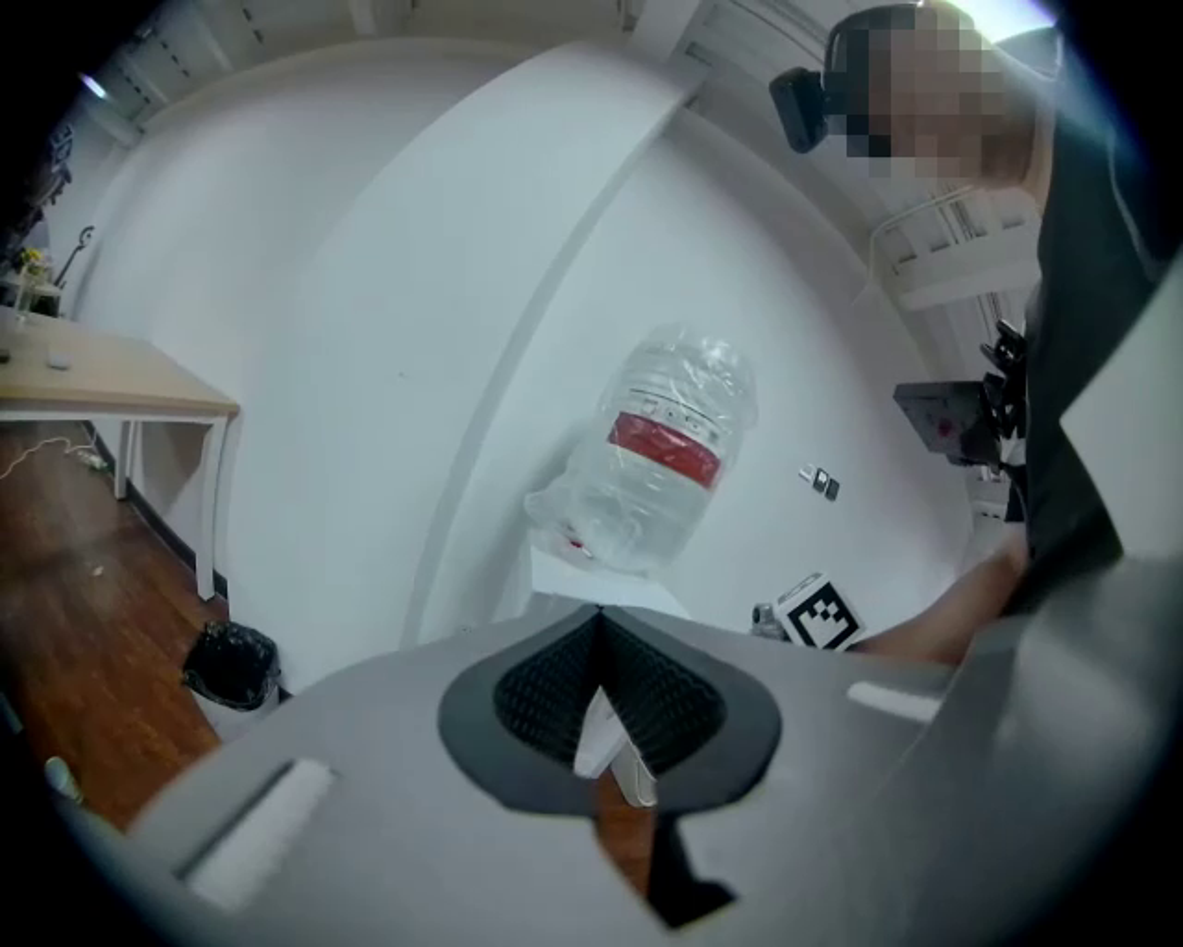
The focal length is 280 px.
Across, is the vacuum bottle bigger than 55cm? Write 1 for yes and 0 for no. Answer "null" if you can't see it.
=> null
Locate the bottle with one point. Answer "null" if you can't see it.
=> [655, 470]
